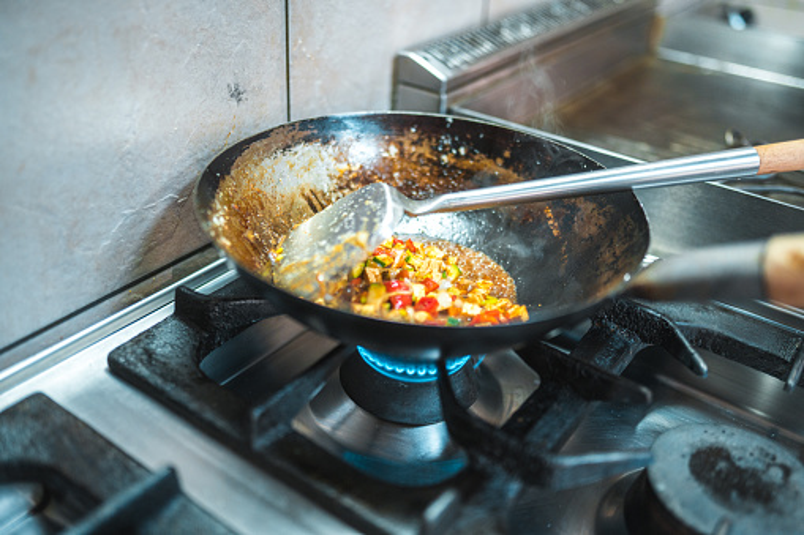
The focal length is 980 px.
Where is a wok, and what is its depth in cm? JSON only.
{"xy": [422, 169], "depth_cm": 81.3}
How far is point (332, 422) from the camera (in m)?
0.671
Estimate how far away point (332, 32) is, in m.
0.814
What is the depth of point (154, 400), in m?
0.639
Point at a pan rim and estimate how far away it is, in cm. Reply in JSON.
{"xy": [402, 325], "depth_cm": 56.4}
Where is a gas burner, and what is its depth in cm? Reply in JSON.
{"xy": [408, 414], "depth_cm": 67.2}
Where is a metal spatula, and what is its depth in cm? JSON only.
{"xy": [389, 205], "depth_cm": 70.2}
